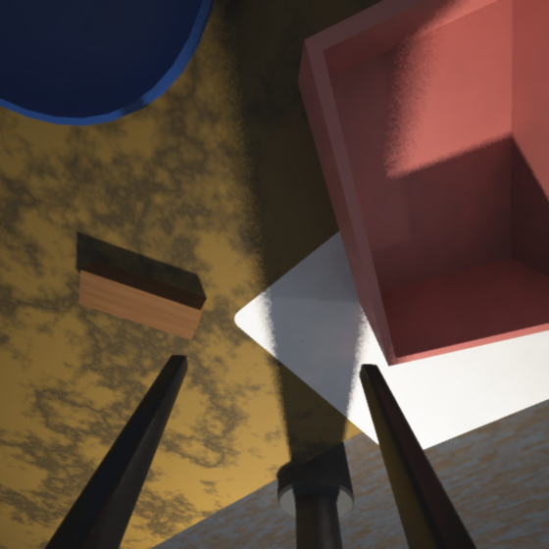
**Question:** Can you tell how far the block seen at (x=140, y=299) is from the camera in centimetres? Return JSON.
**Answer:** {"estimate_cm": 19.2}

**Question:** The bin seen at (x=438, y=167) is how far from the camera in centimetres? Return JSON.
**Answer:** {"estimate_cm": 15.7}

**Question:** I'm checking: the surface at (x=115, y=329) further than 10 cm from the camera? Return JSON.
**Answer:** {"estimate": true}

